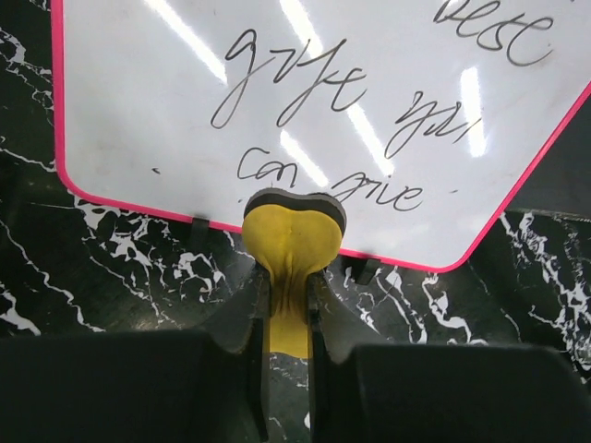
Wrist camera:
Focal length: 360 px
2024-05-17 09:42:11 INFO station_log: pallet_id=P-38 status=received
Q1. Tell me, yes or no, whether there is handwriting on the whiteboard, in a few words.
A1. Yes, there is handwriting.

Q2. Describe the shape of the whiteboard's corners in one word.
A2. Rounded

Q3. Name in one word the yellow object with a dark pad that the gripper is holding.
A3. Eraser

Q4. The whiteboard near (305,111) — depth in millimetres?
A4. 245mm

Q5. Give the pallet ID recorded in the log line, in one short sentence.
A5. The pallet ID is P-38.

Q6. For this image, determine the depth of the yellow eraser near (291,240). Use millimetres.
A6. 123mm

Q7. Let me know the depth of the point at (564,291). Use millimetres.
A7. 415mm

